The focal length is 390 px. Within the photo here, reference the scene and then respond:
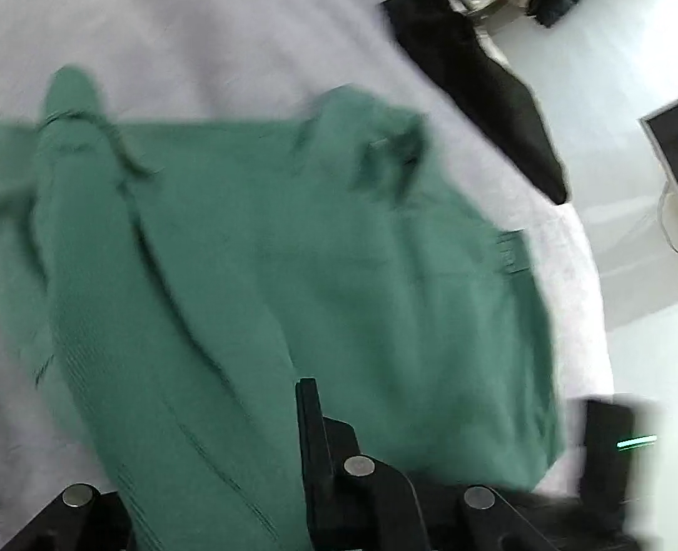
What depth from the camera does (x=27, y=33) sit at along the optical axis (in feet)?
0.507

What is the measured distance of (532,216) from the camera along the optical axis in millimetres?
506

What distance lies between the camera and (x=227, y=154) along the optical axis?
21.7 centimetres

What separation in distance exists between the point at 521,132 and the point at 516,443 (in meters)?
0.444

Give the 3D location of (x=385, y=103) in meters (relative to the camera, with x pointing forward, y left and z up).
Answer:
(0.344, -0.049, 0.164)

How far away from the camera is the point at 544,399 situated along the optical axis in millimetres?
354

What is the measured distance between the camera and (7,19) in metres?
0.146

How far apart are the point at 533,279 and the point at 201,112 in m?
0.362

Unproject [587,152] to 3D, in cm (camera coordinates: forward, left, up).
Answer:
(120.5, -96.8, 46.6)

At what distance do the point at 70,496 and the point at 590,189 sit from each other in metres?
1.584

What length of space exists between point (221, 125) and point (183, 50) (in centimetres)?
7.8

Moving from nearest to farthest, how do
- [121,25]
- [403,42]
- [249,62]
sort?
[121,25] < [249,62] < [403,42]

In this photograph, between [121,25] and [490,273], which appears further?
[490,273]

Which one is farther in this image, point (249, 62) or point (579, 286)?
point (579, 286)

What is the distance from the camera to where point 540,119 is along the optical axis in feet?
1.919

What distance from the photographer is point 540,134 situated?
568mm

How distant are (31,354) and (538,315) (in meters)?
0.426

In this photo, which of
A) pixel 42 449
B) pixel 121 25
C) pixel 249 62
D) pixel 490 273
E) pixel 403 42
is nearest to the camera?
pixel 42 449

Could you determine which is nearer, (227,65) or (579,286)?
(227,65)

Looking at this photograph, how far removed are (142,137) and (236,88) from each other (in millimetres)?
90

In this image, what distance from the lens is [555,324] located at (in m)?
0.440

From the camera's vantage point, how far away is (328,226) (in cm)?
24.0

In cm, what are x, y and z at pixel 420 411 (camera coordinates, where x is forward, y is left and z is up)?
(23.8, -5.5, -8.7)
